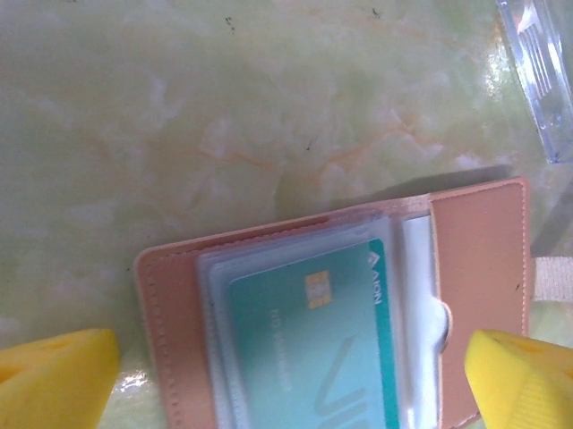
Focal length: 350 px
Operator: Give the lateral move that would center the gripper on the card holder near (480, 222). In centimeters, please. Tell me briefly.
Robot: Something like 7.7 cm to the right.
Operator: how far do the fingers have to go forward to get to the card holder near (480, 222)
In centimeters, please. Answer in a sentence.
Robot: I'd say 5.6 cm.
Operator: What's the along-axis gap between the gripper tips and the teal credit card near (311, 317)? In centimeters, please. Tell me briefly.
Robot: Estimated 1.1 cm.
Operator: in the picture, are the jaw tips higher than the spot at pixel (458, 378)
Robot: Yes.
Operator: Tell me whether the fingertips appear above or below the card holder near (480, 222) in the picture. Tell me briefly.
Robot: In the picture, the fingertips are below the card holder near (480, 222).
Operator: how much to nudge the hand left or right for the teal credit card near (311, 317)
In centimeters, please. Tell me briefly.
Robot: 0.6 cm to the right, more or less.
